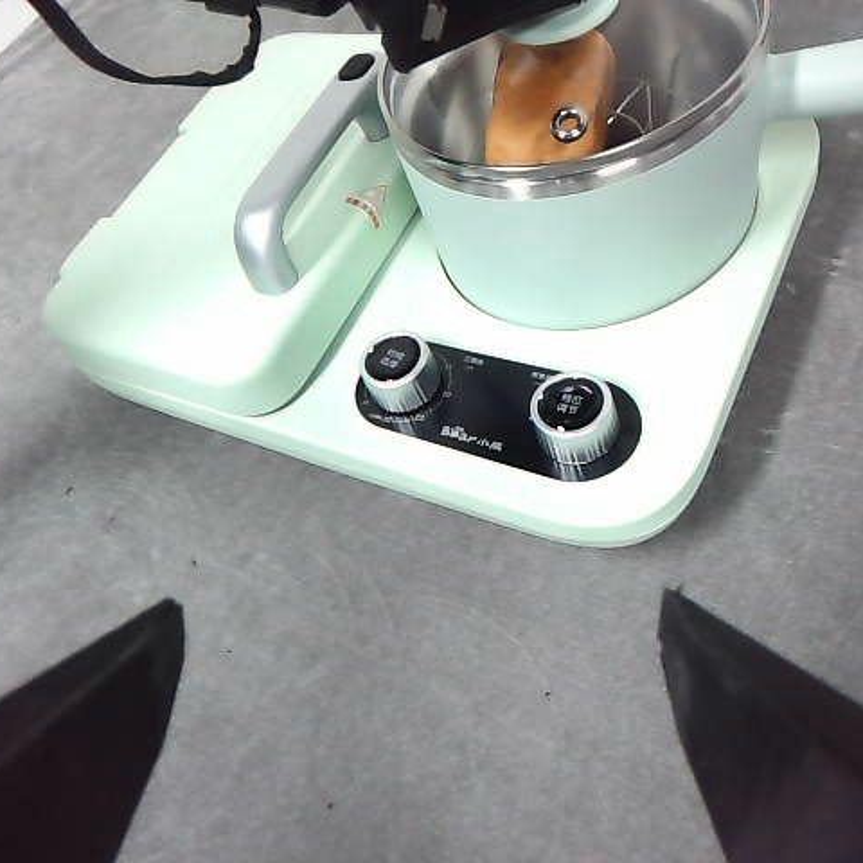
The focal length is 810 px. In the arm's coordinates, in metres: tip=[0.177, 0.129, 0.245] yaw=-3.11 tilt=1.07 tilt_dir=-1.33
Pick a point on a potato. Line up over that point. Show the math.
Potato: at (549, 94)
Where the gripper would land: below the image
Offset right in the image ≈ 0.024 m
Offset up in the image ≈ 0.256 m
Image right, in the arm's axes = (cos(yaw), sin(yaw)) = (cos(-3.11), sin(-3.11)) = (-1.000, -0.032)
Image up, in the arm's axes = (-sin(yaw), cos(yaw)) = (0.032, -1.000)
Move = offset right × image right + offset up × image up = 0.024 × (-1.000, -0.032) + 0.256 × (0.032, -1.000) = (-0.016, -0.257) m
Goal = tip + move = (0.177, 0.129) + (-0.016, -0.257) = (0.161, -0.128) m
Distance to move = √((-0.016)² + (-0.257)²) = 0.257 m
Lined up before moving (within 0.02 m)? 0.257 ≥ 0.02, so no
